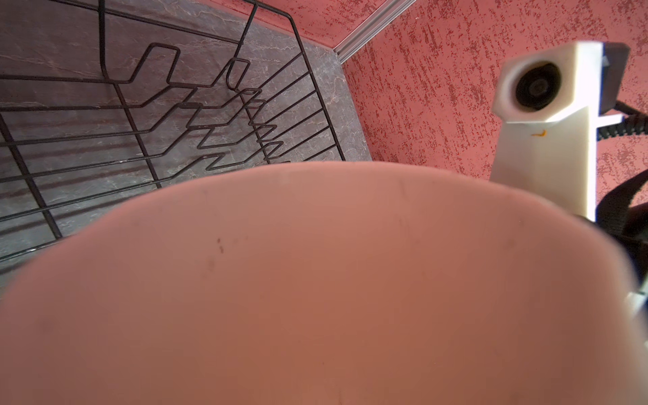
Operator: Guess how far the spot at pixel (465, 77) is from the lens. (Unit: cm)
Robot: Around 52.7 centimetres
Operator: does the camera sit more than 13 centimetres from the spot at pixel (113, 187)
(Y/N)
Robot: Y
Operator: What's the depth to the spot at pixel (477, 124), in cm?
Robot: Around 53.5 centimetres
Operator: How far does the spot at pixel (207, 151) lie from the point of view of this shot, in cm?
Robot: Around 30.5 centimetres
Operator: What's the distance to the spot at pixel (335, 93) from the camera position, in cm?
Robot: Around 57.9 centimetres
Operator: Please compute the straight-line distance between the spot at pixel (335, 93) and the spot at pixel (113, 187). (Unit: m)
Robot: Around 0.491 metres
